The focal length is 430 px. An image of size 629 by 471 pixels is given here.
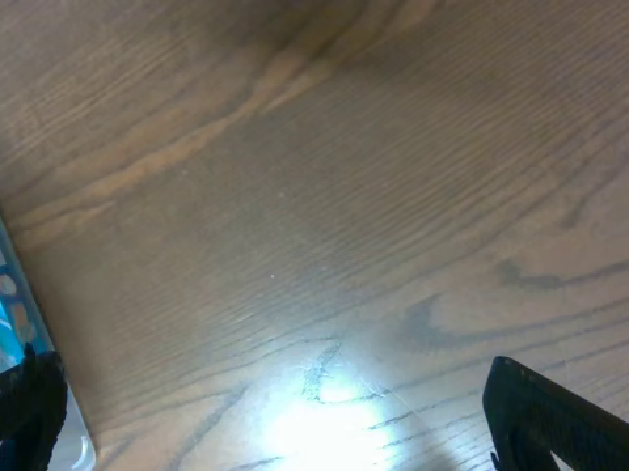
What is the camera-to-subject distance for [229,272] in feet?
1.086

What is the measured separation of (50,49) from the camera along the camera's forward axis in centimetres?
33.5

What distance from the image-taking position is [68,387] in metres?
0.345

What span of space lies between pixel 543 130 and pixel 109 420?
1.330ft

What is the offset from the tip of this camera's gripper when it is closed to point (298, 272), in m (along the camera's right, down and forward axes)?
(-0.004, -0.006, 0.233)

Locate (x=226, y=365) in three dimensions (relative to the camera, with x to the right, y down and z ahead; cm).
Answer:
(-7.1, 10.4, 33.4)

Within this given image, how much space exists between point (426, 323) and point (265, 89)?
0.701ft

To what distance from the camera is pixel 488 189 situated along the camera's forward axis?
314 millimetres

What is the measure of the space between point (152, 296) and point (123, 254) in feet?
0.139

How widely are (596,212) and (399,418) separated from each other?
0.202 meters

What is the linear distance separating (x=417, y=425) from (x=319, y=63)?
0.281m

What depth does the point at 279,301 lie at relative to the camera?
32.9 centimetres

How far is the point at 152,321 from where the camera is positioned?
33.7cm

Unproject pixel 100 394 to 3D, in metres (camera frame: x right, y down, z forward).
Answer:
(-0.181, 0.135, 0.343)

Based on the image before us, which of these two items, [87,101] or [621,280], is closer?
[621,280]

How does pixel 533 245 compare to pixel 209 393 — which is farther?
pixel 209 393

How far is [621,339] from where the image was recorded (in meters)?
0.312

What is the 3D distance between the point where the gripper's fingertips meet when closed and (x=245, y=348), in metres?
0.248

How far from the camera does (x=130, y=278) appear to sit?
0.337 metres

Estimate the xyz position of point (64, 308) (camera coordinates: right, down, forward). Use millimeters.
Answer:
(-213, 62, 343)

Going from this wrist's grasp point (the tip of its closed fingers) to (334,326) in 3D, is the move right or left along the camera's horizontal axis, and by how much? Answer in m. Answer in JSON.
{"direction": "right", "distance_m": 0.024}

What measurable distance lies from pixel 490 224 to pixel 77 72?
1.136 feet

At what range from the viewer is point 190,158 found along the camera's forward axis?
1.082ft

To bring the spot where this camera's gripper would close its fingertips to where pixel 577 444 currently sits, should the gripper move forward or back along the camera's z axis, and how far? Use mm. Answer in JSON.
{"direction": "back", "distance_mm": 22}
